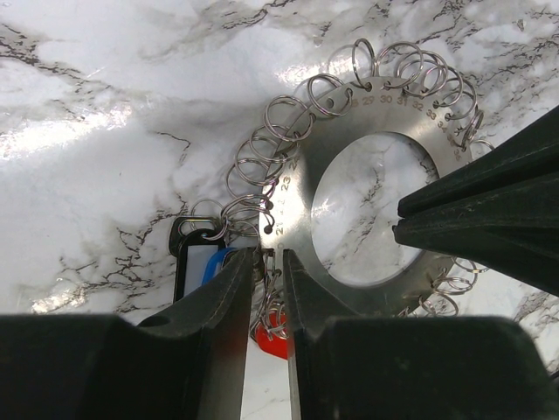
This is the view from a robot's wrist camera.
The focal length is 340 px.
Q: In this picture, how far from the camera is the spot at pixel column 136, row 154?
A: 5.5 in from the camera.
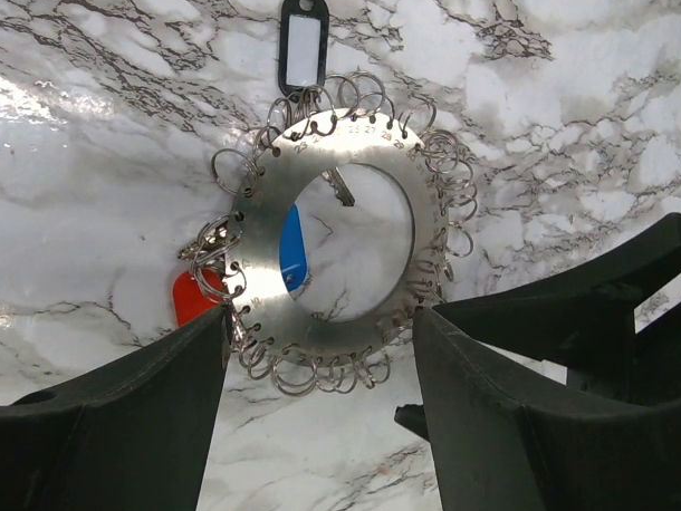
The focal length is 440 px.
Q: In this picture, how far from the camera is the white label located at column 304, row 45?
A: 7.9 in from the camera.
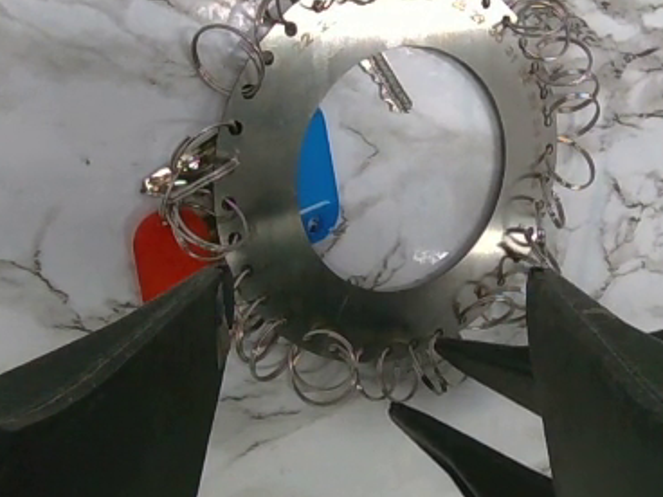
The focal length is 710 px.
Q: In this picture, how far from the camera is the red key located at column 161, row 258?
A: 8.5 in from the camera.
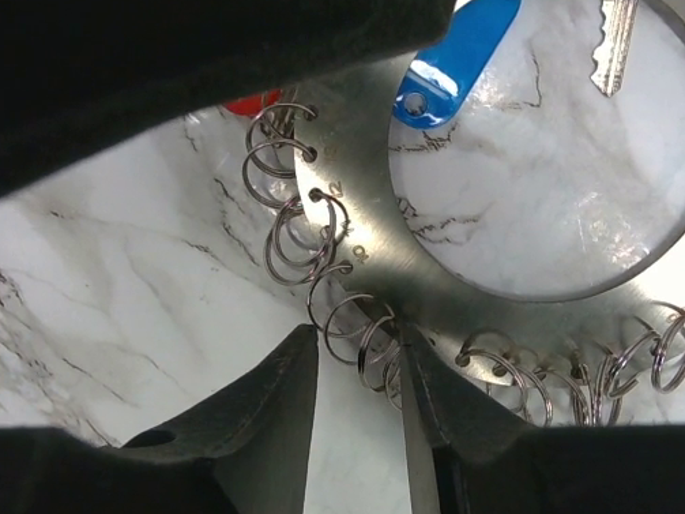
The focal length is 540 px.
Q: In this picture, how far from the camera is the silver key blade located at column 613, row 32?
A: 5.3 in from the camera.
